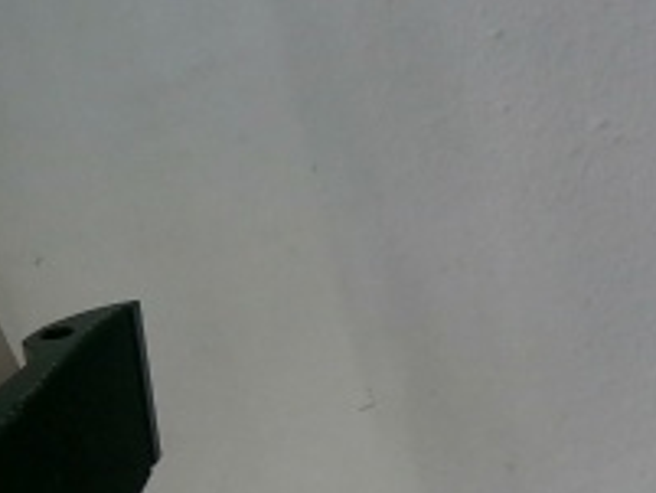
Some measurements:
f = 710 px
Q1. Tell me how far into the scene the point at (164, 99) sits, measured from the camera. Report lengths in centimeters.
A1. About 20.9 cm.

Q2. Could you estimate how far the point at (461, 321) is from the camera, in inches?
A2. About 8.6 in.

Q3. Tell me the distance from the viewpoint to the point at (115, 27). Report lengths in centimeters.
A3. About 20.6 cm.

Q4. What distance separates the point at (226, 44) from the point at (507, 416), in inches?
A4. About 5.6 in.

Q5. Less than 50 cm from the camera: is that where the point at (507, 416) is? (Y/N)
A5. Y.

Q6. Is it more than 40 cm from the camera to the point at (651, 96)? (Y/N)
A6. N.

